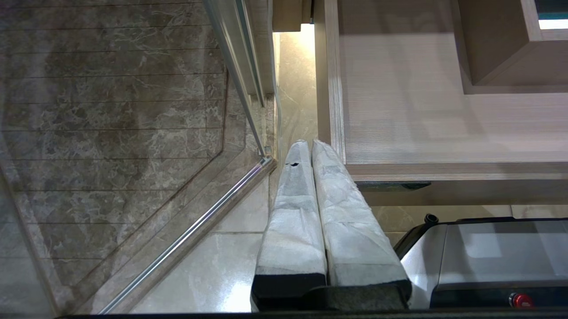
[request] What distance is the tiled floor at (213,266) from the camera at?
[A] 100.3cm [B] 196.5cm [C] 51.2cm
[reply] [C]
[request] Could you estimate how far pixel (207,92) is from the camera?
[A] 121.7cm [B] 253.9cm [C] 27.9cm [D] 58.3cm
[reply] [D]
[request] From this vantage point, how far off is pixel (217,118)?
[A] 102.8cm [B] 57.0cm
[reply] [B]
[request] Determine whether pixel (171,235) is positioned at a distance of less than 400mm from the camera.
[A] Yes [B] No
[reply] [B]
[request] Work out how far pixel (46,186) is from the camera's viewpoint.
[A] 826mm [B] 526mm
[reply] [B]
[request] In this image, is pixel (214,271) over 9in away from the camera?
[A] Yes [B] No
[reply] [A]
